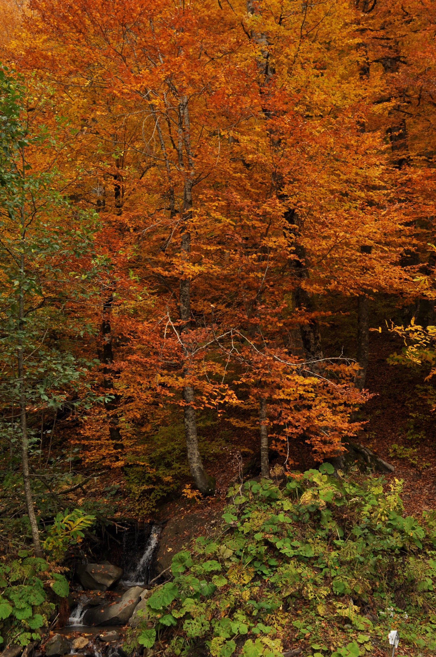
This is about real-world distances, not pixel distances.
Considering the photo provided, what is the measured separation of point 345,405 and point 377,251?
161 inches

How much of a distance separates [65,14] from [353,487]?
1143 cm

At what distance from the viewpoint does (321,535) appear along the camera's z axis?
6.86 m

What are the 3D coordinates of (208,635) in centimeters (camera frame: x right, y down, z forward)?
(-14, 445, 594)

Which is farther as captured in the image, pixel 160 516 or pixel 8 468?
pixel 160 516

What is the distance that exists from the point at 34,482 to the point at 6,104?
24.0 ft

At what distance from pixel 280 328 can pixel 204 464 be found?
171 inches

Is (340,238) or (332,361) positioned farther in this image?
(332,361)

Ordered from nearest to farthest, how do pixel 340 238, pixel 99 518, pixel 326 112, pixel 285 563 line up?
pixel 285 563, pixel 340 238, pixel 99 518, pixel 326 112

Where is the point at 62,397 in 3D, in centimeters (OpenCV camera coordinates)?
(-238, 105, 626)

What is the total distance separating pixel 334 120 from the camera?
894 cm

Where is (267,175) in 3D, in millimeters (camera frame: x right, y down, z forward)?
(1242, -3836, 10273)

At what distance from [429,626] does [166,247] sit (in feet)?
26.9

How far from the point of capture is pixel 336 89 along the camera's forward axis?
962cm

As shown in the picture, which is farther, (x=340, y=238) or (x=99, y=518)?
(x=99, y=518)

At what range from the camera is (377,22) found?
12711 millimetres

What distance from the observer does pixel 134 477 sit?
11227 mm

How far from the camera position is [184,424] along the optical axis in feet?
39.0

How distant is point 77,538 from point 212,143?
922 cm

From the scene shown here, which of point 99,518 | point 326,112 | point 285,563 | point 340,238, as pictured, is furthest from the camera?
point 326,112

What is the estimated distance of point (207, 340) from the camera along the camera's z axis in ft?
30.3

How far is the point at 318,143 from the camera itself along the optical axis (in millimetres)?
8336

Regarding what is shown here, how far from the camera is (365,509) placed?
275 inches
